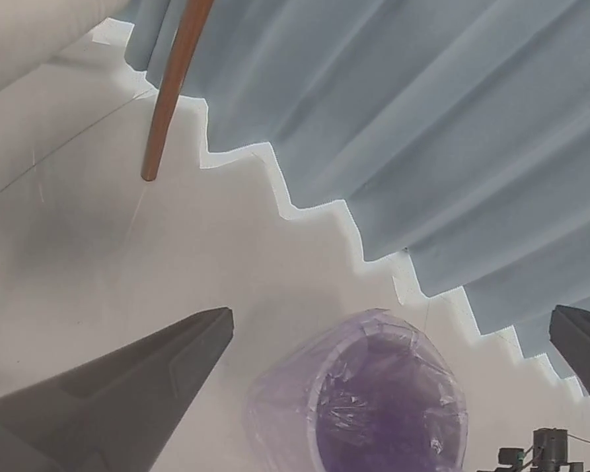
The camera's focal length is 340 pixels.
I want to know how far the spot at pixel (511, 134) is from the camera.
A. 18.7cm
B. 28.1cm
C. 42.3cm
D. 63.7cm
C

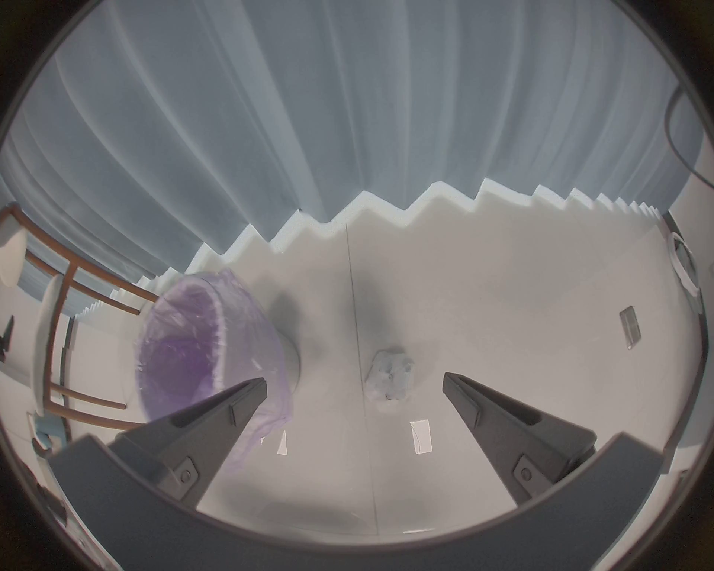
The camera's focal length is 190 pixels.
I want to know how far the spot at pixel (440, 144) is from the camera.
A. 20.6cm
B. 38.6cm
B

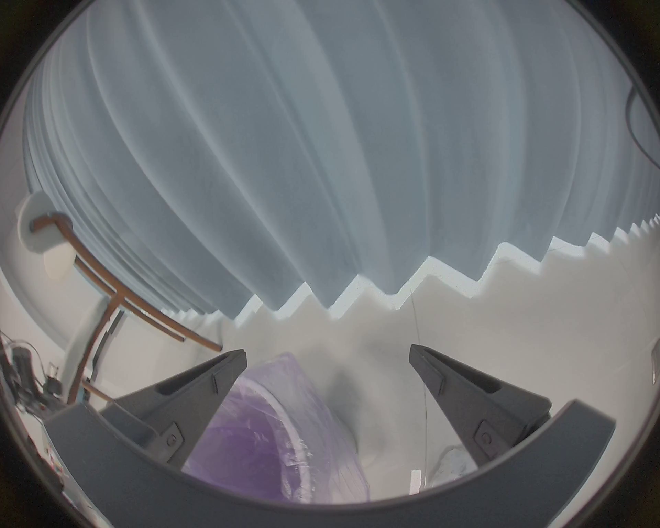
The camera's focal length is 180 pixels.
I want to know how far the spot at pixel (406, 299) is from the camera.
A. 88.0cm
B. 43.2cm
B

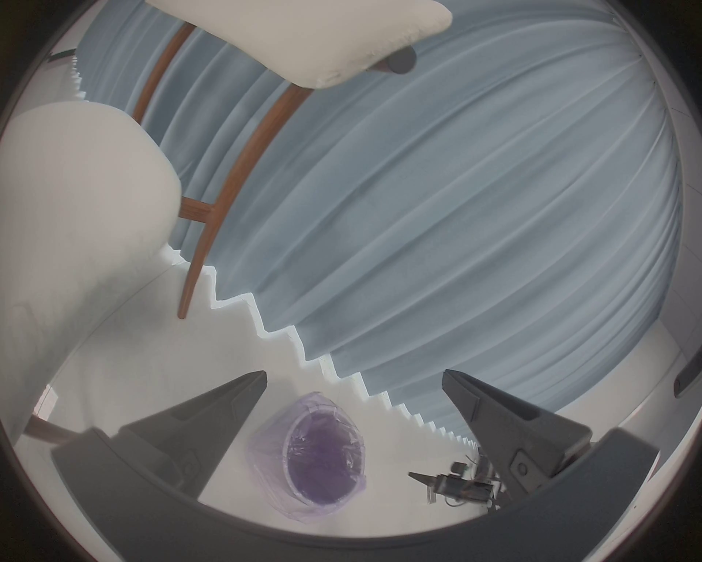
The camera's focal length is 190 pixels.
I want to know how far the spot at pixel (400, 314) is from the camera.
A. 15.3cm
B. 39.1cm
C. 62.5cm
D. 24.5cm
C

